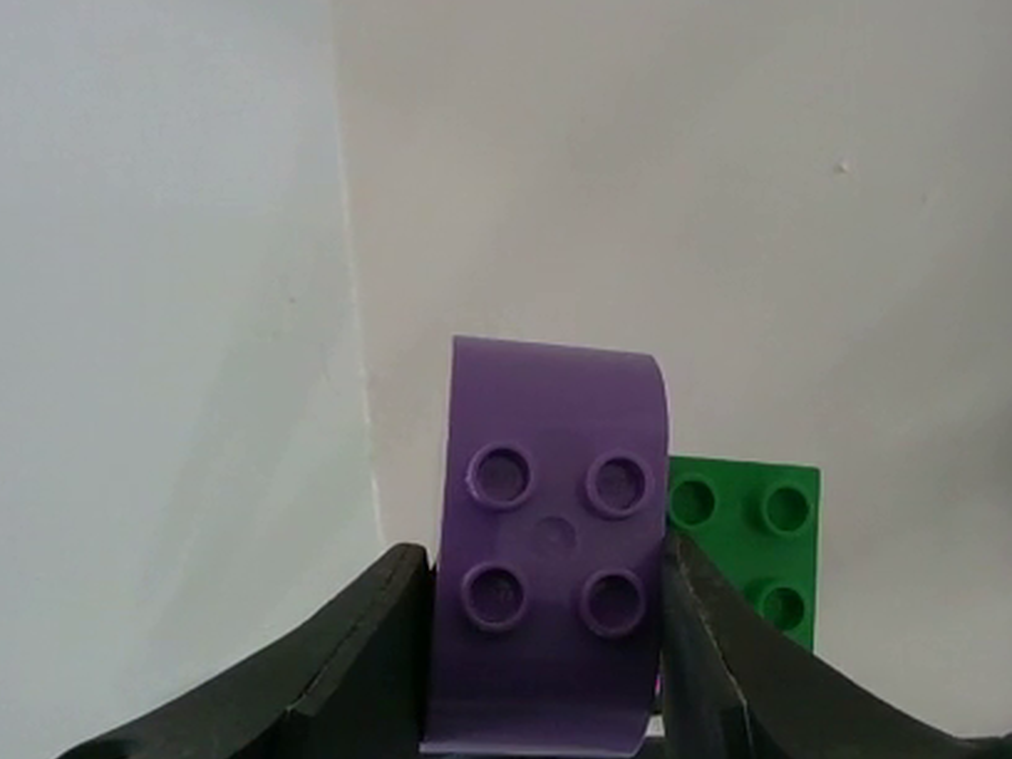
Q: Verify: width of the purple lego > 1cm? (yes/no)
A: Yes.
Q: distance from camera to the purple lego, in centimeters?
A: Estimated at 12.7cm.
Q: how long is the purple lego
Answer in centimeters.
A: around 5.7cm
